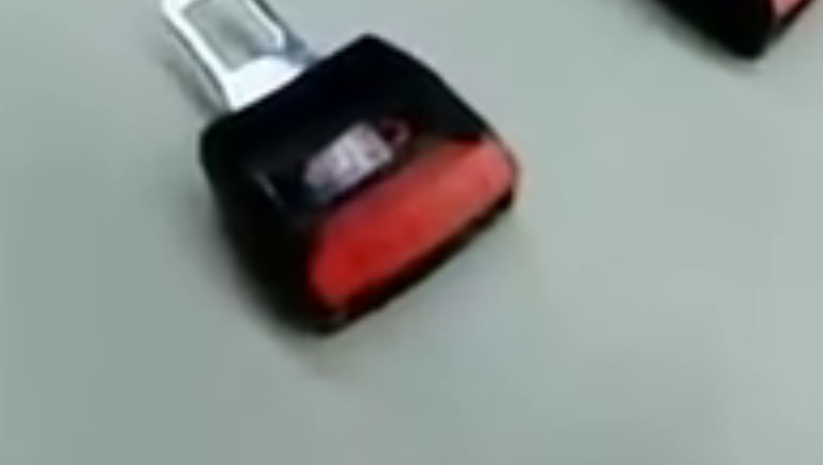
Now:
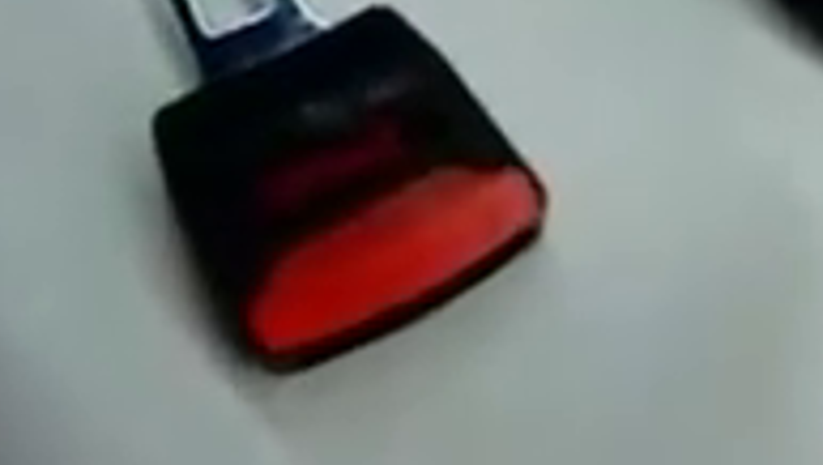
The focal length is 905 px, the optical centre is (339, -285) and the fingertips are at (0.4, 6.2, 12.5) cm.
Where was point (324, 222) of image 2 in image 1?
[358, 195]
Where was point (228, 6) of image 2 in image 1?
[239, 44]
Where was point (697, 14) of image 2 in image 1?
[608, 30]
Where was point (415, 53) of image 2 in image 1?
[406, 68]
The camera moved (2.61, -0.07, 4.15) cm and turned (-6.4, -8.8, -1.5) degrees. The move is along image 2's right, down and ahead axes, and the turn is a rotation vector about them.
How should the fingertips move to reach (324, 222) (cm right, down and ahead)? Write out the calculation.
Match in image 1: (358, 195)
Lens distortion: significant, but it mostly cancels in the depth
With the camera's turn undone = (358, 195) rotated by (6.4, 8.8, 1.5) degrees = (483, 80)
Parallax in x = 483 - 324 = 159 px
Pixels from centre = 483 - 339 = 144 px
Depth = (focal length · move right - pixels from centre · move ahead) / parallax = (905 · 2.61 - 144 · 4.15) / 159 = (2362.05 - 597.6) / 159 = 1764.45 / 159 = 11.1 cm
Right of the camera ≈ -0.2 cm
Down from the camera ≈ 7.0 cm
From the fingertips = (right, down, depth) - fingertips = (-0.2, 7.0, 11.1) - (0.4, 6.2, 12.5) = (-0.6, 0.8, -1.4) cm
Between the fingers? yes
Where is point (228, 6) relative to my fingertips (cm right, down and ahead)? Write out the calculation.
Match in image 1: (239, 44)
Lens distortion: significant, but it mostly cancels in the depth
With the camera's turn undone = (239, 44) rotated by (6.4, 8.8, 1.5) degrees = (373, -69)
Parallax in x = 373 - 228 = 145 px
Pixels from centre = 373 - 339 = 34 px
Depth = (focal length · move right - pixels from centre · move ahead) / parallax = (905 · 2.61 - 34 · 4.15) / 145 = (2362.05 - 141.1) / 145 = 2220.95 / 145 = 15.3 cm
Right of the camera ≈ -2.0 cm
Down from the camera ≈ 5.1 cm
From the fingertips = (right, down, depth) - fingertips = (-2.0, 5.1, 15.3) - (0.4, 6.2, 12.5) = (-2.4, -1.1, 2.8) cm
Between the fingers? no
